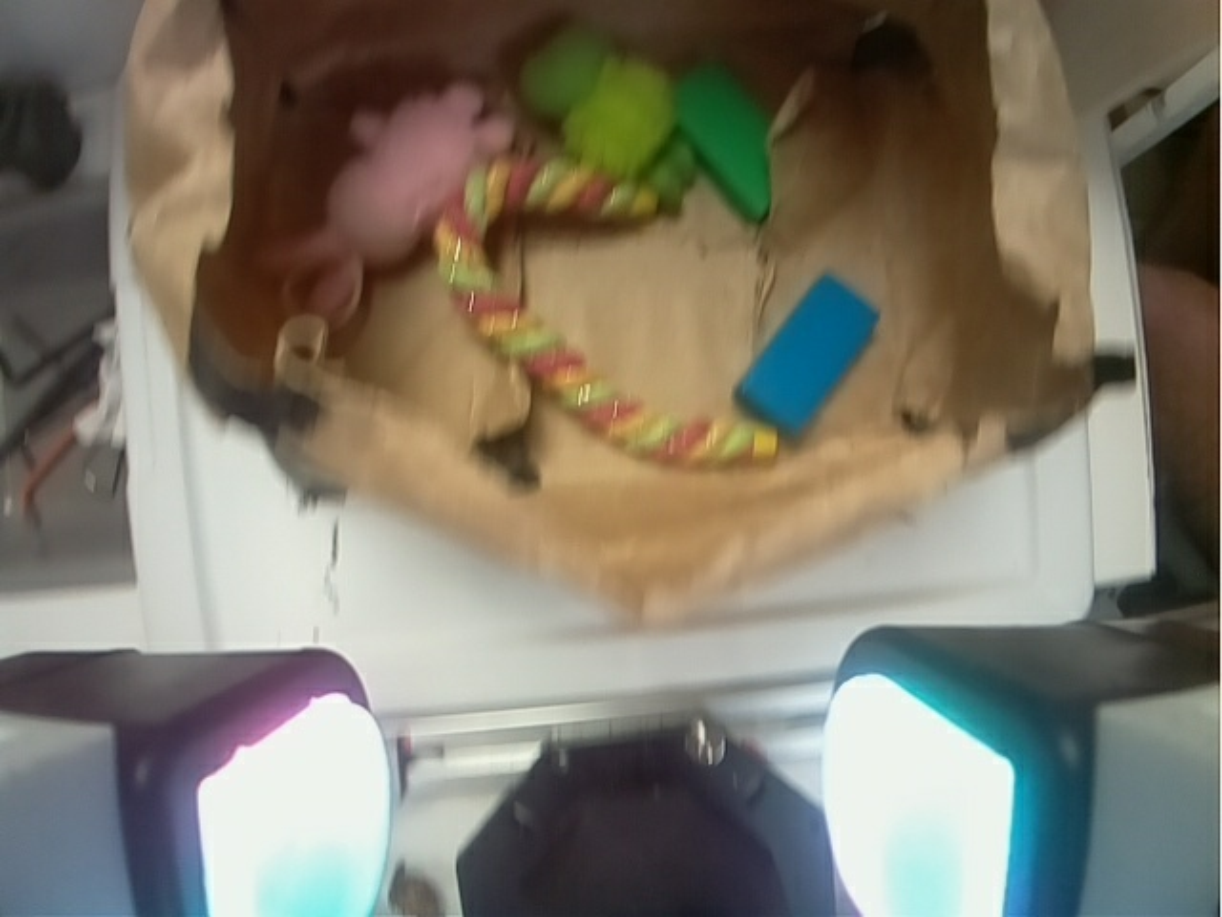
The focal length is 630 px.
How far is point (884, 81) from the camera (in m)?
0.253
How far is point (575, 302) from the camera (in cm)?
27.3
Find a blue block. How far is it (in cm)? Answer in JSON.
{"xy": [806, 352], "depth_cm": 25.4}
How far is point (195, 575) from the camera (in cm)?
27.0
